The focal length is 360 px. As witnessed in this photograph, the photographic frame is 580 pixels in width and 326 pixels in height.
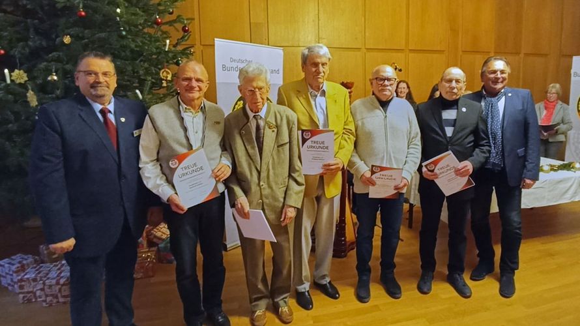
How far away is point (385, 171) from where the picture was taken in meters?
2.31

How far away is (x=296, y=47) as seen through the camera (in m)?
5.10

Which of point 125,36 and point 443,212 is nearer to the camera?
point 125,36

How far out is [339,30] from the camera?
209 inches

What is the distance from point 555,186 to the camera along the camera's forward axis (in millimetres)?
3340

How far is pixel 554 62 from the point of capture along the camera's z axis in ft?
22.4

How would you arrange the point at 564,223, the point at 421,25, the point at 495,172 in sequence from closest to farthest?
1. the point at 495,172
2. the point at 564,223
3. the point at 421,25

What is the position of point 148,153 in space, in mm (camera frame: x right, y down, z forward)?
(-740, -49, 1902)

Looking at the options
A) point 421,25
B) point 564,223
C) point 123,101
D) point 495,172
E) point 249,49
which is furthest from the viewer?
point 421,25

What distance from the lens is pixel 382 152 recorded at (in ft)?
7.79

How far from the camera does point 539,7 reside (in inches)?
256

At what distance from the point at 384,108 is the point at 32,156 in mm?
1981

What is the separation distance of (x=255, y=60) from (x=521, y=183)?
2.39m

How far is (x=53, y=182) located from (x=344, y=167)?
1.62m

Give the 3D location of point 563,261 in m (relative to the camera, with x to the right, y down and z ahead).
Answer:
(2.33, 0.84, 3.11)

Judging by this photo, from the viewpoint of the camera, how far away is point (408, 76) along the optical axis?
19.1 ft

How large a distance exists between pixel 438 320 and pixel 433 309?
124 mm

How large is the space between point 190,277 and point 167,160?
0.70 meters

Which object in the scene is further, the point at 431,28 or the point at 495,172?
the point at 431,28

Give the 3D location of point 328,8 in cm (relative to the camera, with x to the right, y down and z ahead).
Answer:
(54, -219, 518)

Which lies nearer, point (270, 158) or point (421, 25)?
point (270, 158)

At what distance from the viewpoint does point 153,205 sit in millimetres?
2049

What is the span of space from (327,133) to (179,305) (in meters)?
1.61
